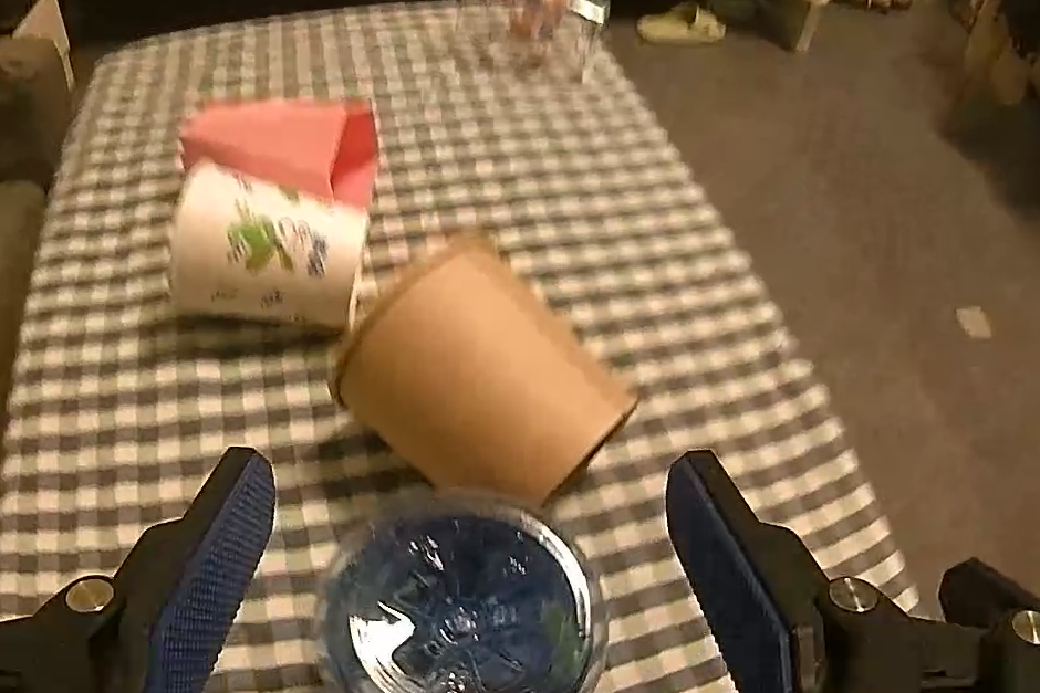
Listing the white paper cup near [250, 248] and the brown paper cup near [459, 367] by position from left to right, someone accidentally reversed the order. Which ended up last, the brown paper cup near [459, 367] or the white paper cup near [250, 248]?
The white paper cup.
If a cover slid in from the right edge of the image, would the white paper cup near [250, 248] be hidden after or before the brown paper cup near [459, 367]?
After.
